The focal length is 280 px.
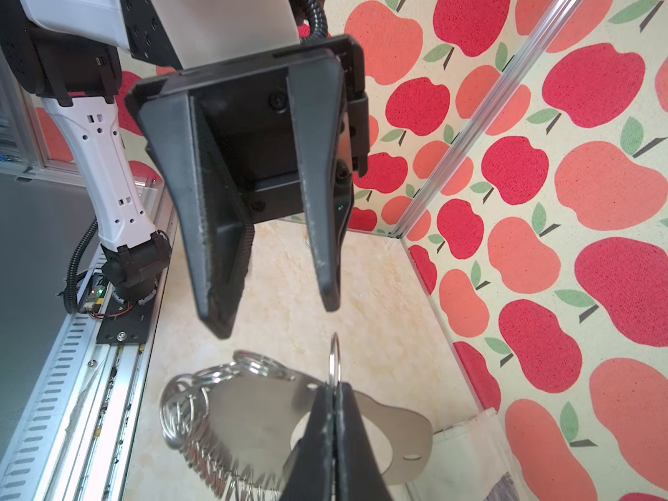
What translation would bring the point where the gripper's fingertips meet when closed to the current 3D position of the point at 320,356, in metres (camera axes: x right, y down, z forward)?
(-0.028, 0.164, 0.516)

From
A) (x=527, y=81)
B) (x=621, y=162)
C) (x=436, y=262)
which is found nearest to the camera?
(x=621, y=162)

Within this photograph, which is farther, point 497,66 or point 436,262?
point 436,262

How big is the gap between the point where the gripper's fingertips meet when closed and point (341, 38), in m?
0.134

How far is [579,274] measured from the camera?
574mm

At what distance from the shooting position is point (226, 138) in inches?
4.64

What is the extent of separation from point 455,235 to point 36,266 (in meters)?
0.966

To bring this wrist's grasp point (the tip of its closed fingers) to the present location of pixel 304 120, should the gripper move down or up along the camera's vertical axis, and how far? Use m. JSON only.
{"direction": "up", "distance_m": 0.087}

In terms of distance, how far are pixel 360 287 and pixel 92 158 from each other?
61.6cm

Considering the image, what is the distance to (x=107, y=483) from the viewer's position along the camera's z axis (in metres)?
0.381

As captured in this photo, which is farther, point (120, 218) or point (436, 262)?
point (436, 262)

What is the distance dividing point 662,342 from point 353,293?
572mm

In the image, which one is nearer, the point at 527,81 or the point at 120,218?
the point at 120,218

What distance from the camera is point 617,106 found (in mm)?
541

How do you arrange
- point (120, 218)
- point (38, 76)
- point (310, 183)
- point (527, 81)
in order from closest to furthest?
point (310, 183)
point (38, 76)
point (120, 218)
point (527, 81)

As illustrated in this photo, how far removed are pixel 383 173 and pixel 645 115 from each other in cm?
55.3

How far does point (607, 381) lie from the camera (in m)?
0.524

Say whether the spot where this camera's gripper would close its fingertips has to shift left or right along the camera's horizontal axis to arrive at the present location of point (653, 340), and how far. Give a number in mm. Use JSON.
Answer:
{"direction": "right", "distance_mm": 537}

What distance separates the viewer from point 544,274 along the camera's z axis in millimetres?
629

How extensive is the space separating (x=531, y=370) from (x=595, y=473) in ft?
0.566

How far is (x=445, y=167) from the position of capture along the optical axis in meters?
0.874

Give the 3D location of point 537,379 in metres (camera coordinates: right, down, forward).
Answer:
(0.443, 0.262, 0.623)

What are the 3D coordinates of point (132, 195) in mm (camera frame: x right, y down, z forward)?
(-299, -78, 411)

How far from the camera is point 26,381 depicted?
1.335ft

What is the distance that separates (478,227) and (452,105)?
32.0 centimetres

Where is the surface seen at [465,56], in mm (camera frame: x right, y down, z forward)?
(320, -443, 667)

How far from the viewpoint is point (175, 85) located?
0.107 meters
